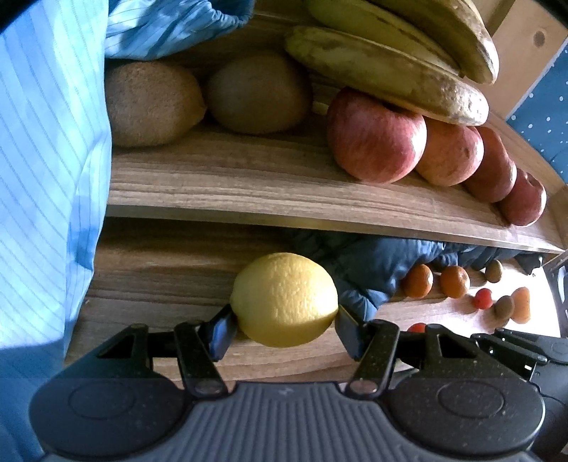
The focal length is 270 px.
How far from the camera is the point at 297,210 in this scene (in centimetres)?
13.3

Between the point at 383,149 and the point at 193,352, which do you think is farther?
the point at 383,149

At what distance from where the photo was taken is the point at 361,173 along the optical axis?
0.138m

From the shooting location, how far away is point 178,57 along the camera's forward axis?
0.359 ft

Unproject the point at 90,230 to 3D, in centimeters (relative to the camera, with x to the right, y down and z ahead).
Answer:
(-9.4, -0.7, 10.2)

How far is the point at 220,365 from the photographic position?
0.141 metres

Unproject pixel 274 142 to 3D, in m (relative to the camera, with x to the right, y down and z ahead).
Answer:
(-0.006, -0.063, 0.151)

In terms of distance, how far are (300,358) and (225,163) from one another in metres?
0.125

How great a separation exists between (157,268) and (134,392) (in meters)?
0.120

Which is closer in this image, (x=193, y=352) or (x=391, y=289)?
(x=193, y=352)

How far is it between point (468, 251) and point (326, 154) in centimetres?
16.6

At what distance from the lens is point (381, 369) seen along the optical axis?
6.6 centimetres

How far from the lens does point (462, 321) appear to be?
206mm

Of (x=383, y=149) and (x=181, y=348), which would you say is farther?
(x=383, y=149)

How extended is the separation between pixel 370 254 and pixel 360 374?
111mm

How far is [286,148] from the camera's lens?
151 millimetres

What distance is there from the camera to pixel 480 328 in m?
0.208

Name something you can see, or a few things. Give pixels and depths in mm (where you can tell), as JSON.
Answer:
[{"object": "light blue sleeve", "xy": [46, 177]}, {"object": "yellow lemon", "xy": [284, 298], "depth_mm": 115}]
